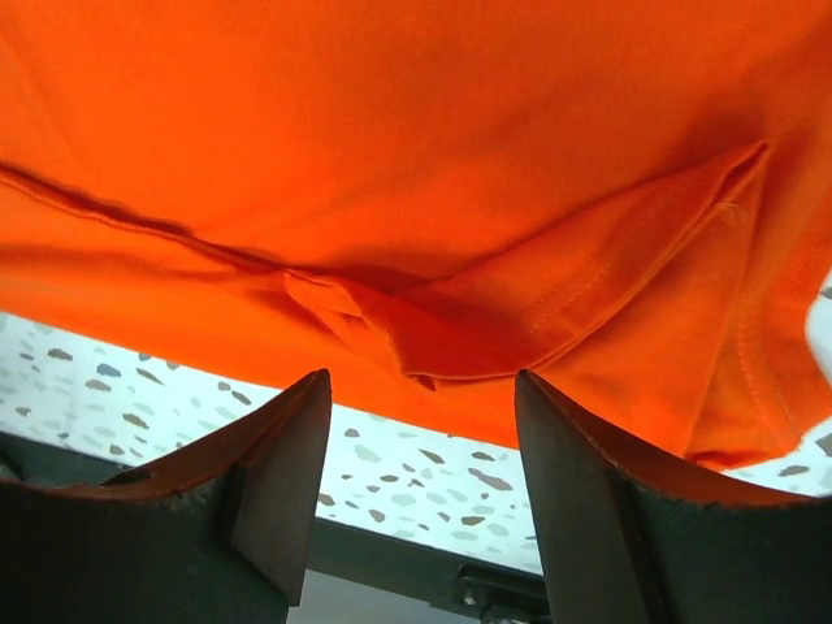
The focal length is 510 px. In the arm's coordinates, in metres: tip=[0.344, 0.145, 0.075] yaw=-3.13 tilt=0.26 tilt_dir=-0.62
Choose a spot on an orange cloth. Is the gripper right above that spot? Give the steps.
Orange cloth: pixel (425, 200)
Spot straight below the gripper: (457, 259)
Offset right in the image ≈ -0.012 m
Offset up in the image ≈ 0.024 m
Image right, in the arm's axes = (cos(yaw), sin(yaw)) = (cos(-3.13), sin(-3.13)) = (-1.000, -0.012)
Image up, in the arm's axes = (-sin(yaw), cos(yaw)) = (0.012, -1.000)
Move = offset right × image right + offset up × image up = -0.012 × (-1.000, -0.012) + 0.024 × (0.012, -1.000) = (0.012, -0.024) m
New position = tip + move = (0.344, 0.145) + (0.012, -0.024) = (0.356, 0.121) m
Length of the move = √(0.012² + (-0.024)²) = 0.027 m
Lined up (within 0.02 m)? 0.027 ≥ 0.02, so no
